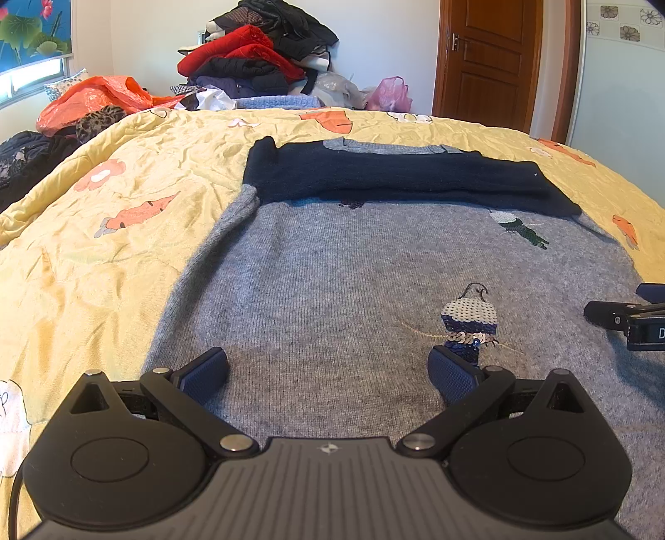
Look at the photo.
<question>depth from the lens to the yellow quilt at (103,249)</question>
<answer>213 mm</answer>
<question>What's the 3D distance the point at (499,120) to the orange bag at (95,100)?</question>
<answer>2620 mm</answer>
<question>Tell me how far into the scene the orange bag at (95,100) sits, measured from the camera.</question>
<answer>577 mm</answer>
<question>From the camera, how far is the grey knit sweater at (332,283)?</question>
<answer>189 mm</answer>
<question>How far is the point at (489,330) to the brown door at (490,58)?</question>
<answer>2558 mm</answer>
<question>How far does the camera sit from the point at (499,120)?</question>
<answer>2016 mm</answer>
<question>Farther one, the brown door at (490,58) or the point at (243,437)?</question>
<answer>the brown door at (490,58)</answer>
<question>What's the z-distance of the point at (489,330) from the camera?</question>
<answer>159 mm</answer>
